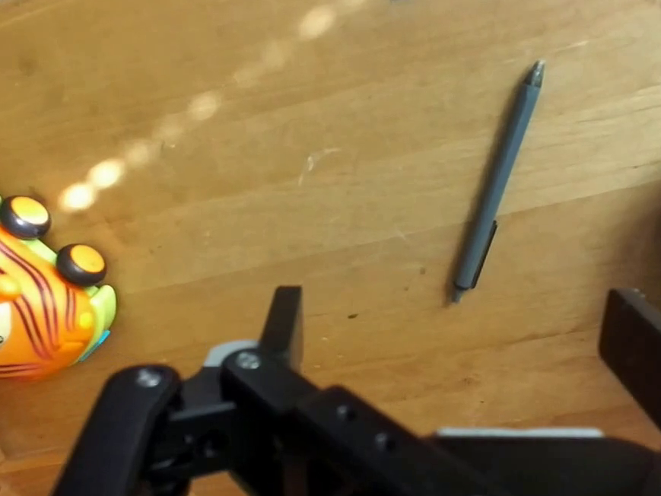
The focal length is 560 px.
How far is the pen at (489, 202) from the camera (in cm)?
31.5
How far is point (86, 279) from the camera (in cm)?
33.9
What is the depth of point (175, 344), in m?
0.38
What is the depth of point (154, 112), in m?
0.32
